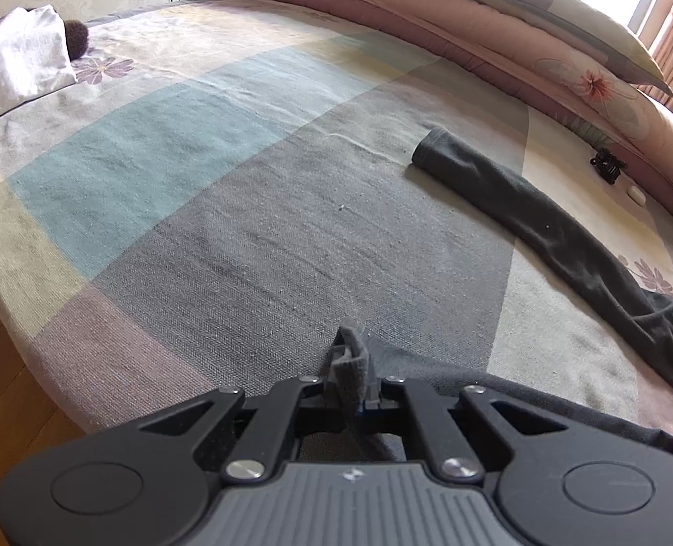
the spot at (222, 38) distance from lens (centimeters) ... 50
